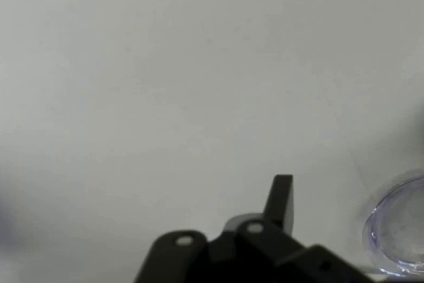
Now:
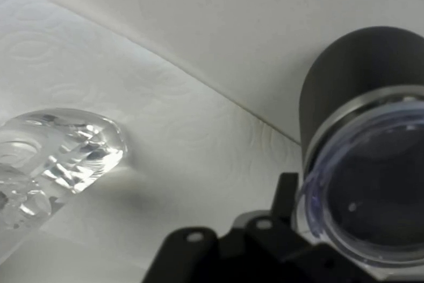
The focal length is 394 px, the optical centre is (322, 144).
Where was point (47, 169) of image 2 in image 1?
out of view
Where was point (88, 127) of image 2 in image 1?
out of view
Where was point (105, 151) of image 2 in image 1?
out of view
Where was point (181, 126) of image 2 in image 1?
out of view
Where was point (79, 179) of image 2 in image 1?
out of view
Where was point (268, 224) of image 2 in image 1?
on the gripper
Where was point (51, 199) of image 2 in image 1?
out of view
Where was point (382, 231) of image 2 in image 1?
out of view
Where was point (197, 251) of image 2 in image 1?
on the gripper
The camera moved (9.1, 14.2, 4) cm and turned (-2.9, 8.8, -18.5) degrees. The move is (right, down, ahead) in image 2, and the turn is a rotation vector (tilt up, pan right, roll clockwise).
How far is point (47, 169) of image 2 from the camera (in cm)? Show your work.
Same point in image 1: out of view, so can't triangulate
Depth by eye ≈ 24.0 cm
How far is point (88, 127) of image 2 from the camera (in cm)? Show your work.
Same point in image 1: out of view, so can't triangulate
Depth by eye ≈ 26.4 cm
